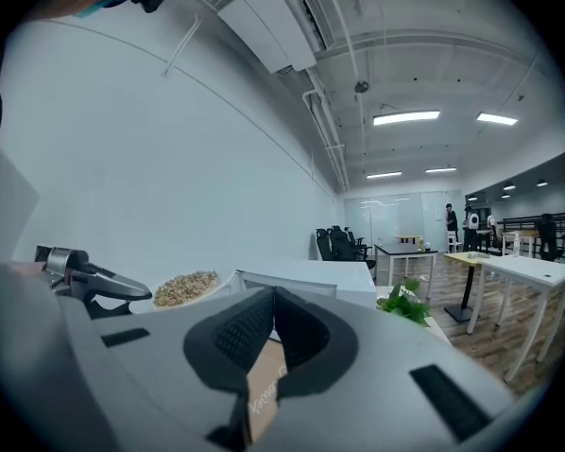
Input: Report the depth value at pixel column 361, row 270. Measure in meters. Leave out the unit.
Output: 0.44
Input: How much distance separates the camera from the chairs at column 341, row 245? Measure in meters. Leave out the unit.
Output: 2.81
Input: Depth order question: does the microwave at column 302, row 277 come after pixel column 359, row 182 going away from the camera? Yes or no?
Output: No
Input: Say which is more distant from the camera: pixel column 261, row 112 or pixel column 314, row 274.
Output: pixel column 261, row 112
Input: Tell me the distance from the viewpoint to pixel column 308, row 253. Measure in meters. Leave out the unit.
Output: 2.23
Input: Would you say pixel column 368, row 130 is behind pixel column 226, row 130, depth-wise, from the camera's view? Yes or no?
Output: Yes
